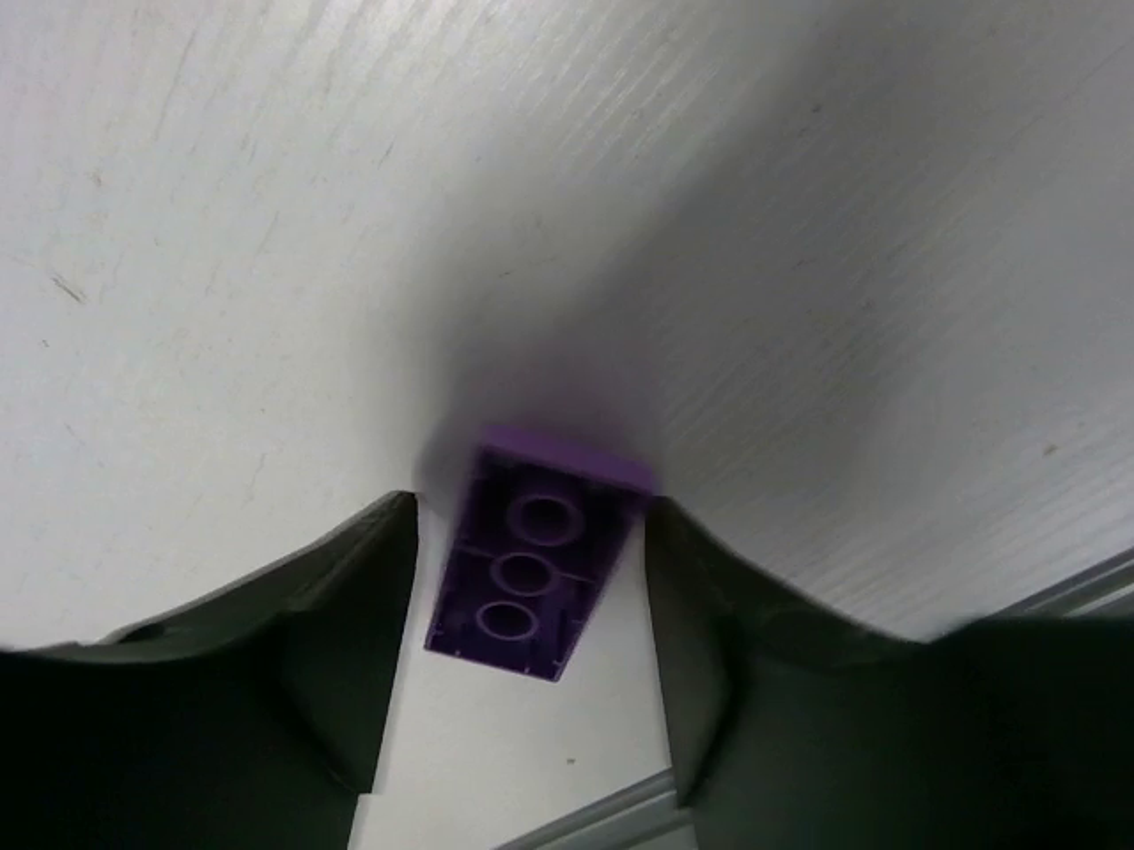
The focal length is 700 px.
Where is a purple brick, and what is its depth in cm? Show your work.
Location: (553, 505)
Opposite edges: (456, 533), (608, 577)
Span in pixels = √((608 − 456)² + (577 − 533)²) = 158 px
Real span ≈ 3.2 cm
Distance = focal length × real span ÷ span in pixels = 700 × 3.2 ÷ 158 = 14.2 cm
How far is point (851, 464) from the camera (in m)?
0.14
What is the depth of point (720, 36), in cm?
9.6
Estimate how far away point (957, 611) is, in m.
0.16
